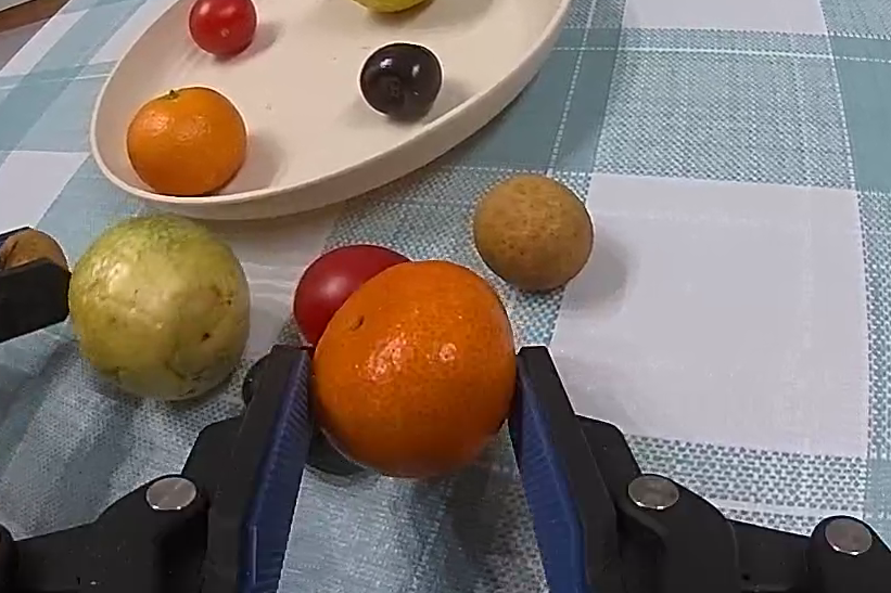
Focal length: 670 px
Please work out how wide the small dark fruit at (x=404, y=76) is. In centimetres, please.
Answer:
2.6 centimetres wide.
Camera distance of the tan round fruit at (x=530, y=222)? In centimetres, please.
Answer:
Maybe 14.6 centimetres.
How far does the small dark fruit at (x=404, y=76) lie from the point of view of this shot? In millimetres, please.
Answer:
Approximately 205 millimetres.
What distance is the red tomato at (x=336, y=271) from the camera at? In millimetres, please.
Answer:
The red tomato at (x=336, y=271) sits about 151 millimetres away.
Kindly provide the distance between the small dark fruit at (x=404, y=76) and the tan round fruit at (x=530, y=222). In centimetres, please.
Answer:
It's about 7.9 centimetres.
